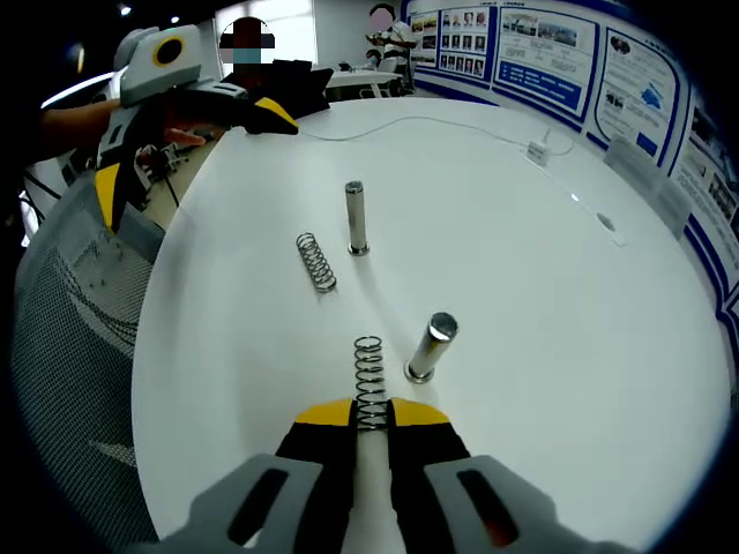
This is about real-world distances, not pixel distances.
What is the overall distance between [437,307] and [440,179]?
0.174 m

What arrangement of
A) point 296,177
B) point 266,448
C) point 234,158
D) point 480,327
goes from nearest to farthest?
point 266,448 < point 480,327 < point 296,177 < point 234,158

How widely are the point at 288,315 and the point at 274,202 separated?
0.143 meters

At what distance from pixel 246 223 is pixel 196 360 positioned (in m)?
0.142

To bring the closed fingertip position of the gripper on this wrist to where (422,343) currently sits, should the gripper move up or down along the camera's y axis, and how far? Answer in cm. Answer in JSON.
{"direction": "up", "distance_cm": 3.8}

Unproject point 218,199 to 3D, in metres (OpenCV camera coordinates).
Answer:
(-0.197, -0.110, 0.251)

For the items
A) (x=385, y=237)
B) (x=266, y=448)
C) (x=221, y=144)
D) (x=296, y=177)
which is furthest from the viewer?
(x=221, y=144)

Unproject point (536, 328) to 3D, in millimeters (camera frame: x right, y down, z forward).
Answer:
(115, 30, 143)

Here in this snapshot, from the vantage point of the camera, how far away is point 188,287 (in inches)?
6.58

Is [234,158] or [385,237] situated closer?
[385,237]

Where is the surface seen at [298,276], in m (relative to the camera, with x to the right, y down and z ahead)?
(-0.055, -0.007, 0.172)

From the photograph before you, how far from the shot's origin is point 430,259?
18.1cm

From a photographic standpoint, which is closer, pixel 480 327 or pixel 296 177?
pixel 480 327

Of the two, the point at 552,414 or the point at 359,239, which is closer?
the point at 552,414

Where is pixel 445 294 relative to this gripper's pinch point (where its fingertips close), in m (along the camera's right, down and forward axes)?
(0.045, -0.055, 0.036)

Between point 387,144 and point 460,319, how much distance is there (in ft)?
0.953

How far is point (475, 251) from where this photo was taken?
18.7cm

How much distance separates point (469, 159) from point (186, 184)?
3122mm

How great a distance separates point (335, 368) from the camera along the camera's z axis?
0.434 feet

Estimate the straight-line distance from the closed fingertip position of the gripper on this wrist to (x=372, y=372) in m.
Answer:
0.015

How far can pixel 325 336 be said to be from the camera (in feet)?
0.474

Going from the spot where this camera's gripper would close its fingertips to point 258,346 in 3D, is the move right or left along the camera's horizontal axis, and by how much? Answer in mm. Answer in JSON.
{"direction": "left", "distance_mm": 77}

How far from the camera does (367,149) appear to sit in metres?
0.311

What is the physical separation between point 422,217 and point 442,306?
3.69 inches

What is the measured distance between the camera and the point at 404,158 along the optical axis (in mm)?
289

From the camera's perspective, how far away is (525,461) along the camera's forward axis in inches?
3.61

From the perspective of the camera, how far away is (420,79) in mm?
2855
